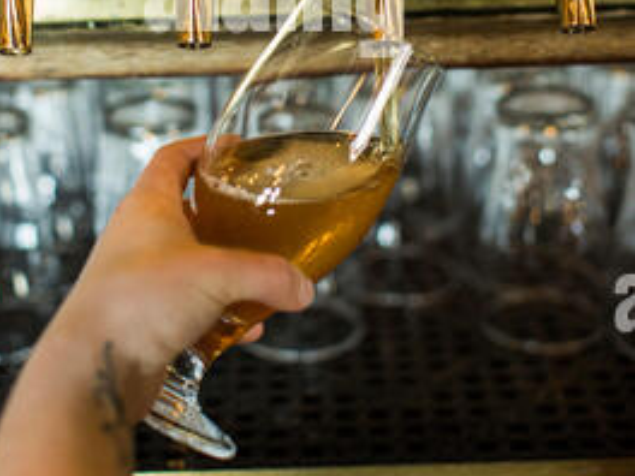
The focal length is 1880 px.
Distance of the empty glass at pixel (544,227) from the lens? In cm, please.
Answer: About 113.0 centimeters from the camera.
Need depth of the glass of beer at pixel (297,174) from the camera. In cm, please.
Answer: I'd estimate 72.7 centimeters.
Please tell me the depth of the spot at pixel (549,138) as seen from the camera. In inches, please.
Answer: 43.4 inches or so.
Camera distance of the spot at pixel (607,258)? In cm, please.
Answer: 110.7 centimeters from the camera.
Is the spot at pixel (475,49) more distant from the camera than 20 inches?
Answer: Yep
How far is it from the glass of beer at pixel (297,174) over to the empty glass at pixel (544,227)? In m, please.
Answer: Just about 0.437 meters.
